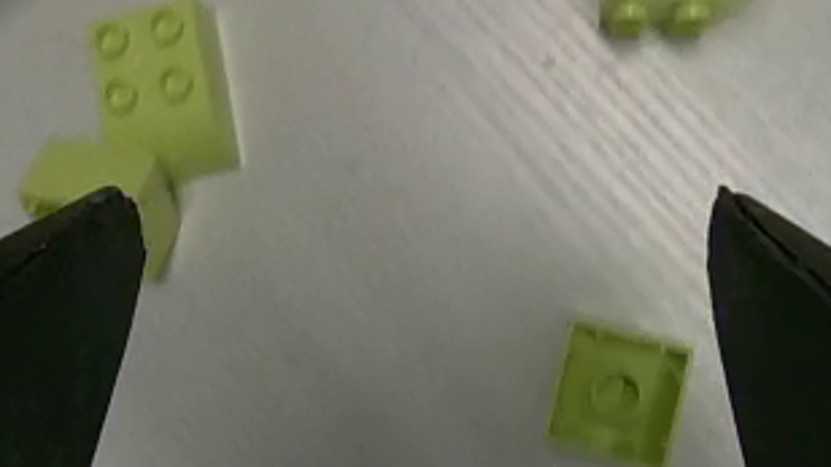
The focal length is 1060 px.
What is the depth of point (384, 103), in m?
0.301
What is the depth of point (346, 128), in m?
0.302
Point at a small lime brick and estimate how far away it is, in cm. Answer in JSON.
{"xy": [621, 392], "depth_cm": 26.4}
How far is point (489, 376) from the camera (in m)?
0.287
